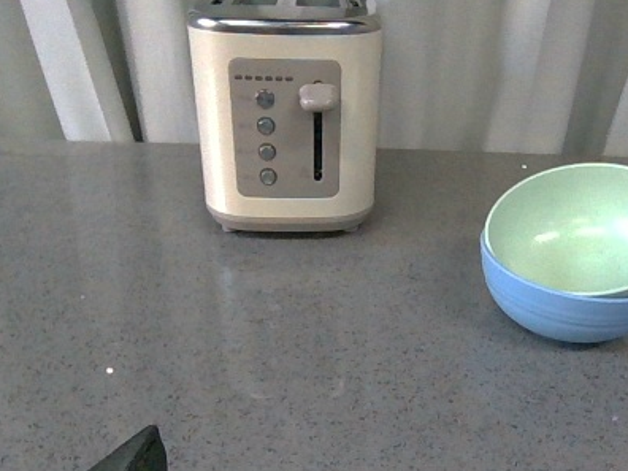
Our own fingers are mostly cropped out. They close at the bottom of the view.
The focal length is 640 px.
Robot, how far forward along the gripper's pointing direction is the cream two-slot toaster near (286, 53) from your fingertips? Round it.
17 in
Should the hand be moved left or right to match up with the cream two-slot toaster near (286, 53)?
left
